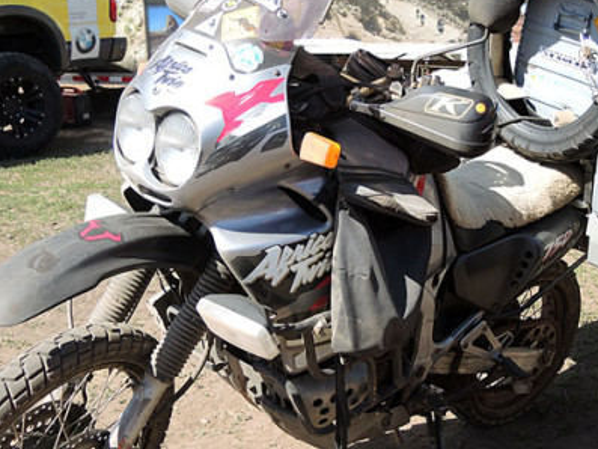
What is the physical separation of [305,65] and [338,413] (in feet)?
3.70

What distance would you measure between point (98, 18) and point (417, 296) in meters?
8.14

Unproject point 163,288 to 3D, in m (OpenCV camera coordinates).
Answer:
(-0.47, 0.22, 3.39)

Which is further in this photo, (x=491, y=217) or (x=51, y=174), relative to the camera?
(x=51, y=174)

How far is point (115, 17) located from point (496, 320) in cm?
778

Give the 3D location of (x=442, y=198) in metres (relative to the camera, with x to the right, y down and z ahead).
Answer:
(0.51, -0.10, 3.44)

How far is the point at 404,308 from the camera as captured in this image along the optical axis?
3071 mm

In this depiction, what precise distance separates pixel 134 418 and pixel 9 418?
0.42 meters

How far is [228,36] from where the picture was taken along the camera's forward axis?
115 inches

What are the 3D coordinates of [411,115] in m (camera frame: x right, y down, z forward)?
(0.35, -0.34, 2.96)

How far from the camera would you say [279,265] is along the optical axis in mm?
2920

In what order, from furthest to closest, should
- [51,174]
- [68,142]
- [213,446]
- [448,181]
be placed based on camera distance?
[68,142] → [51,174] → [213,446] → [448,181]

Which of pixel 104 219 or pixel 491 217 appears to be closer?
pixel 104 219

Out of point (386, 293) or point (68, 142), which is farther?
point (68, 142)

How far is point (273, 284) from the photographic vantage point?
2.92m

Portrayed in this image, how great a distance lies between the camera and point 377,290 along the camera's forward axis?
3000 mm

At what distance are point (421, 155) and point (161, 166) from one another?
87cm

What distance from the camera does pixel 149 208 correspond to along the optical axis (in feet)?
10.8

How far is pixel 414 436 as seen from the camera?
4.22m

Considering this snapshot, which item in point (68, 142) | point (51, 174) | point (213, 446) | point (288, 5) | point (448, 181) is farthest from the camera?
point (68, 142)

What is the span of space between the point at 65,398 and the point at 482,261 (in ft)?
5.07

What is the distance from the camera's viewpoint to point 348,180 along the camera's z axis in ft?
9.91

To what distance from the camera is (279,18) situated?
2.94 metres
